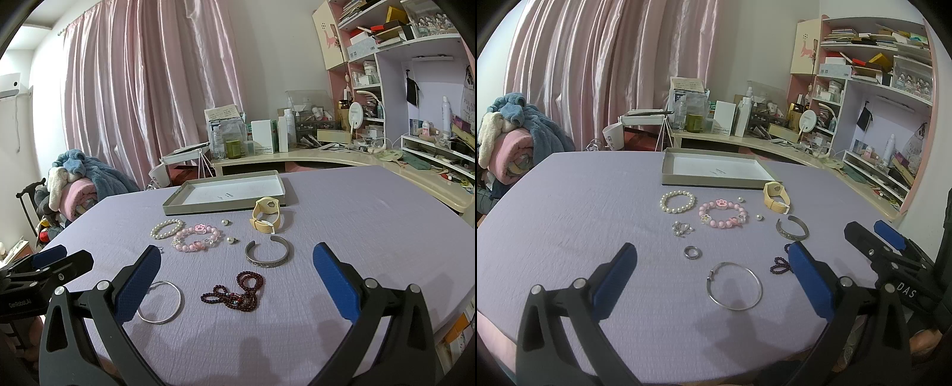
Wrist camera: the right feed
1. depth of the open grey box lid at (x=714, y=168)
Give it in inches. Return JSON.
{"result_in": 19.8}
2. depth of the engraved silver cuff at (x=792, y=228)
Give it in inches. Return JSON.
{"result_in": 12.8}
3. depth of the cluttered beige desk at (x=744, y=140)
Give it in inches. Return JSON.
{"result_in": 38.5}
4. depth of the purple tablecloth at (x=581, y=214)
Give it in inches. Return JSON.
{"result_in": 10.2}
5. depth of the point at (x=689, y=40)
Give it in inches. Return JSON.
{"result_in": 34.3}
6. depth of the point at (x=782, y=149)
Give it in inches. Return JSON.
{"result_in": 38.4}
